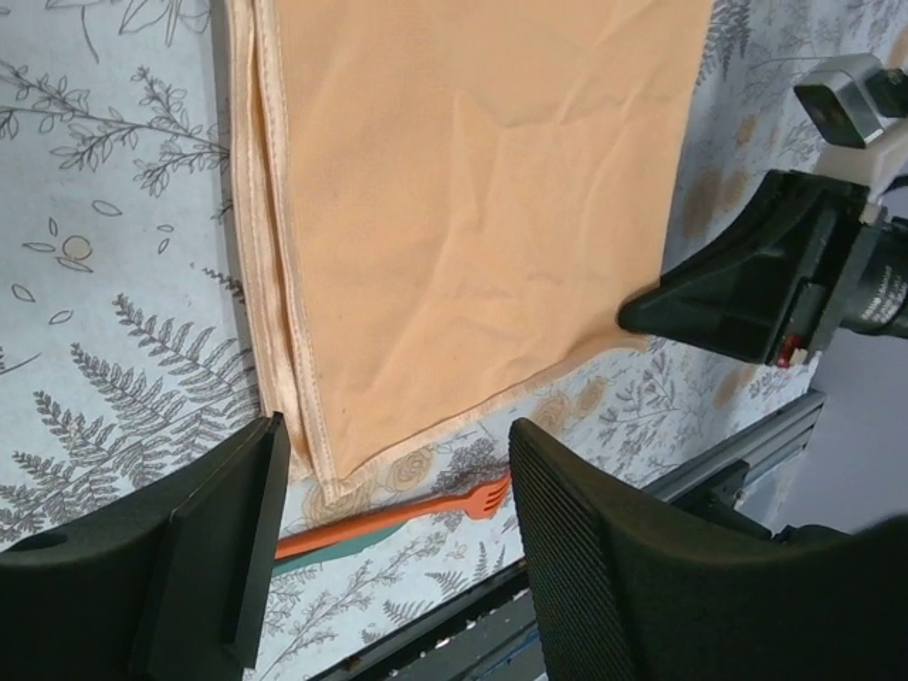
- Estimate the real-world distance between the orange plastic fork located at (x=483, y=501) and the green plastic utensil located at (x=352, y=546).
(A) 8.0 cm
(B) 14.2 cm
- A
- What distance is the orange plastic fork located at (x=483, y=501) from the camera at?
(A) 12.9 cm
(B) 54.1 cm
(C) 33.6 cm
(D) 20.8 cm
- C
